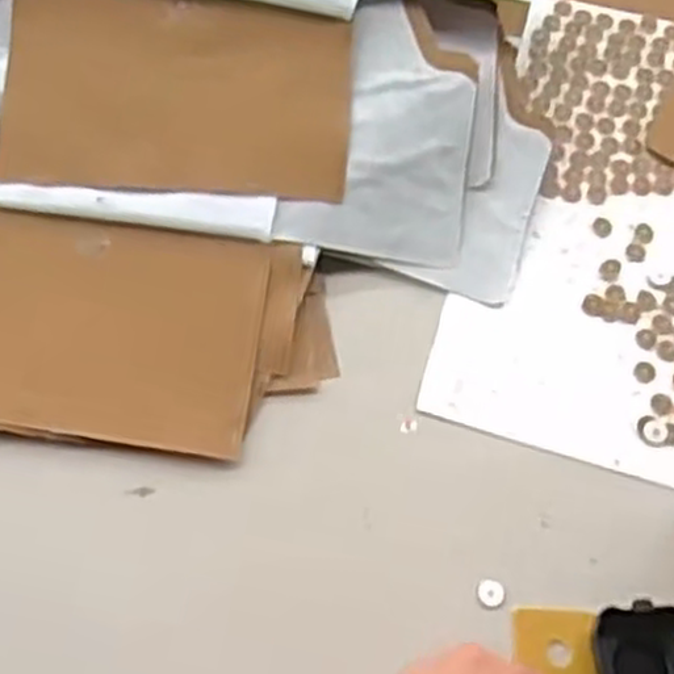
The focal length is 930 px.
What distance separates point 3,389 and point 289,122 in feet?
0.724

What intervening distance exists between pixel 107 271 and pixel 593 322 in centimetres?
27.7

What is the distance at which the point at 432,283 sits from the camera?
1.788 ft

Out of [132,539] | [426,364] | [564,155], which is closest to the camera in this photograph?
[132,539]

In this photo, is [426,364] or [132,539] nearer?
[132,539]

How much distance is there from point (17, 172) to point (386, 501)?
11.18 inches

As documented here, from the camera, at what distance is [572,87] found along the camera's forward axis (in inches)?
24.07

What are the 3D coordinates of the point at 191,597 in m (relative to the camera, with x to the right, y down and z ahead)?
(-0.074, 0.132, 0.465)

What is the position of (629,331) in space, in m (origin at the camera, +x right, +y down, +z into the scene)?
(0.165, -0.002, 0.541)

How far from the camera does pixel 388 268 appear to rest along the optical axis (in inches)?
21.49

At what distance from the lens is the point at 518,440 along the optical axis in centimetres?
50.8

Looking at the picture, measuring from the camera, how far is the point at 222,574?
0.470 meters

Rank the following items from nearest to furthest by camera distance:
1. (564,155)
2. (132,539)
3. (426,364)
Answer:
1. (132,539)
2. (426,364)
3. (564,155)

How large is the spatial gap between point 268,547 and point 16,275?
20.7 centimetres

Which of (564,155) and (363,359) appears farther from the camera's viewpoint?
(564,155)

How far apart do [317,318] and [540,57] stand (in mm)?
239

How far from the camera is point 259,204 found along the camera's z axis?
0.534 m

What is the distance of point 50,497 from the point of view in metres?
0.474

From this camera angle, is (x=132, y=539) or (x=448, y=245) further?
(x=448, y=245)

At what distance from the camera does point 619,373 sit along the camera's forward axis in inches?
20.82

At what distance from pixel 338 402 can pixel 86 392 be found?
0.136m

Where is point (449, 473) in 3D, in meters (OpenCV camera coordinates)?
(0.059, 0.073, 0.498)

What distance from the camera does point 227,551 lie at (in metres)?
0.475
